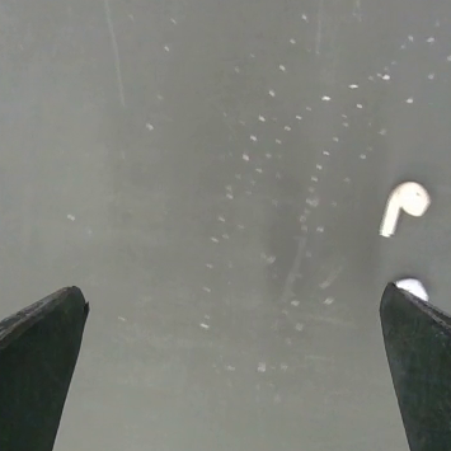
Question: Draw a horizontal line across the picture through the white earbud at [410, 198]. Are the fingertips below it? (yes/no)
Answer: Yes

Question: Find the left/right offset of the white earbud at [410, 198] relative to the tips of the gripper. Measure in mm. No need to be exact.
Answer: right 88

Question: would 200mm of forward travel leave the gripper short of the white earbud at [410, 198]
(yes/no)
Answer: No

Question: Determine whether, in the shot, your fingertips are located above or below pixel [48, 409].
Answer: Above

